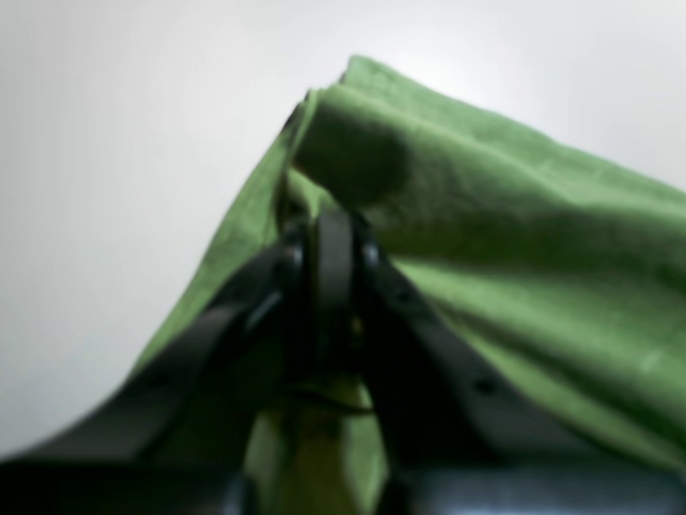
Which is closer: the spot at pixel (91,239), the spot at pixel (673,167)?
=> The spot at pixel (91,239).
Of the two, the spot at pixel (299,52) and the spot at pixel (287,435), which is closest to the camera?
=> The spot at pixel (287,435).
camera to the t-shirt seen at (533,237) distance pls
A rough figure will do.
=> Roughly 5 inches.
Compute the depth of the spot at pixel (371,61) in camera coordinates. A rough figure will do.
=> Roughly 6 inches.
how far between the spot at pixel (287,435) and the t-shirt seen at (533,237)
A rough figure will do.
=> Roughly 4 inches.
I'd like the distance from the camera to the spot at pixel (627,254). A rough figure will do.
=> Roughly 6 inches.
